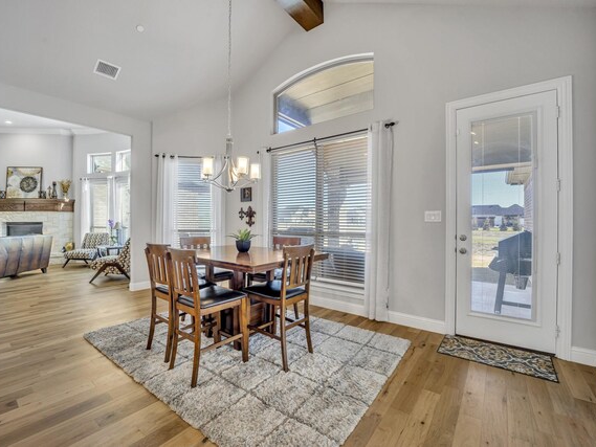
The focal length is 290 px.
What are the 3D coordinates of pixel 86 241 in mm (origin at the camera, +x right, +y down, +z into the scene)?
(-5256, 443, 6971)

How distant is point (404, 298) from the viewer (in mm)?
3219

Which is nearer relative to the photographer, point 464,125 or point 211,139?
point 464,125

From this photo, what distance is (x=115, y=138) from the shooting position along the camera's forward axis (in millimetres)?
7261

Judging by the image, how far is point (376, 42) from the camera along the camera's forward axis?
3411 mm

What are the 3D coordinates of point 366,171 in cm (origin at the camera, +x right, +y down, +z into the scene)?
(83, -64, 356)

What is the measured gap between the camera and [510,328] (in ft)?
8.71

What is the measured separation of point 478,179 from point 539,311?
1259 millimetres

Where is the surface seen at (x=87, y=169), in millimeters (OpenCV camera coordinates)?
(-5623, -1450, 7496)

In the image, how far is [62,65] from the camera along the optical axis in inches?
134

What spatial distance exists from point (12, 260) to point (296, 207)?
17.4ft

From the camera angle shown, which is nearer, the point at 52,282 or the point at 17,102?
the point at 17,102

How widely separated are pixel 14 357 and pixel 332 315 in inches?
120

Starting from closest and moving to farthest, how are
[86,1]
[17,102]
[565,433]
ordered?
[565,433], [86,1], [17,102]

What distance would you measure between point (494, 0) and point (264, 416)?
3771mm

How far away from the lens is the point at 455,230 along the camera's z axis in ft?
9.52

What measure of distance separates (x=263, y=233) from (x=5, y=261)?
15.4ft

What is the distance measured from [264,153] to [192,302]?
9.24 feet

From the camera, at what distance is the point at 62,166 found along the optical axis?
7.42 meters

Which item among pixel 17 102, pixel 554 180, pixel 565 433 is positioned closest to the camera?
pixel 565 433

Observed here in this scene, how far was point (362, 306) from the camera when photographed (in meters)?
3.52

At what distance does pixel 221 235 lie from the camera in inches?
195

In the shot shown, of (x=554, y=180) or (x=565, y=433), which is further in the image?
(x=554, y=180)
